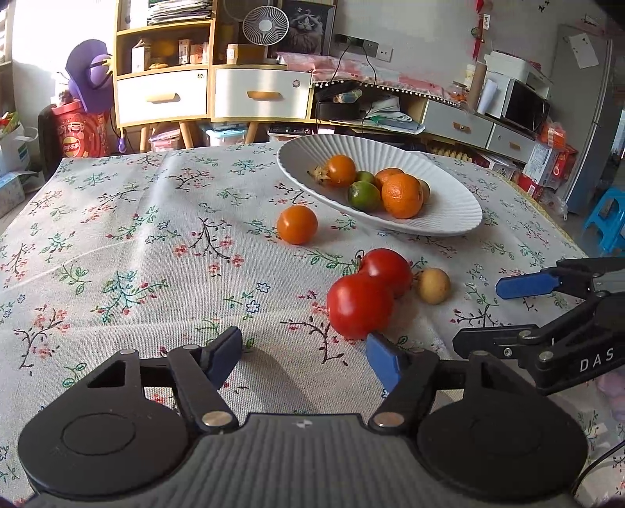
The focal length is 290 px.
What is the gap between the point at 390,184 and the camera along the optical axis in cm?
25.0

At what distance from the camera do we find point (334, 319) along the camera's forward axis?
15.7cm

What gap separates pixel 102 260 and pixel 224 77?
37.60 inches

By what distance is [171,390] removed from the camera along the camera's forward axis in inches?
5.12

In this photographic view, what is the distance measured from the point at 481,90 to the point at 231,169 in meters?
1.469

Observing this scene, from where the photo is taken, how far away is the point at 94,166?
1.005 feet

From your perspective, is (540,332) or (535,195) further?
(535,195)

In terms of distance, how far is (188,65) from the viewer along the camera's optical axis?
794mm

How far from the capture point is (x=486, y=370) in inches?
2.98

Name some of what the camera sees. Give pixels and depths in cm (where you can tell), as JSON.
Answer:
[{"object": "white ribbed plate", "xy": [449, 222]}, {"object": "loose orange", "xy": [296, 224], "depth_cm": 21.3}, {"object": "tan round fruit", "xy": [433, 286], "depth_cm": 18.3}, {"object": "blue stool", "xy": [605, 218]}]

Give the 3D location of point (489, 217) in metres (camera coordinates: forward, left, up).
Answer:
(0.307, -0.233, 0.062)

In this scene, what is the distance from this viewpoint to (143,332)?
5.91 inches

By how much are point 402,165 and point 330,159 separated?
11.2cm

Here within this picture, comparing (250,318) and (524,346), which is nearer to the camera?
(524,346)

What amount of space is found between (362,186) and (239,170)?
0.145m

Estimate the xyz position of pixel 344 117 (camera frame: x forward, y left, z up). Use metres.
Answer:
(1.050, -0.165, 0.602)

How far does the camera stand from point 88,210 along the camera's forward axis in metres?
0.227

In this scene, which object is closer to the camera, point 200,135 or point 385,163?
point 385,163
